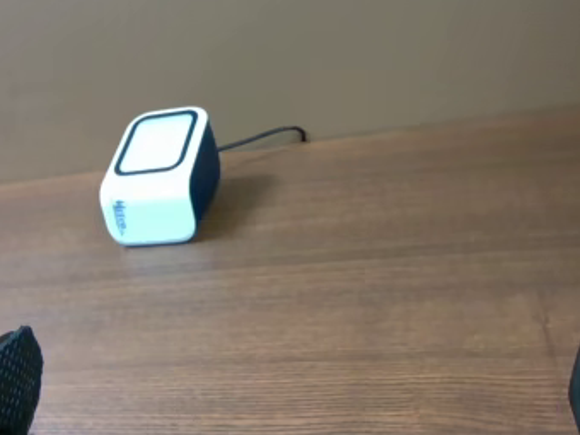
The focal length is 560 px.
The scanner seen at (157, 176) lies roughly 0.421 m from the fingertips.
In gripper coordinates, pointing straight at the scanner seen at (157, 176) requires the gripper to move down.
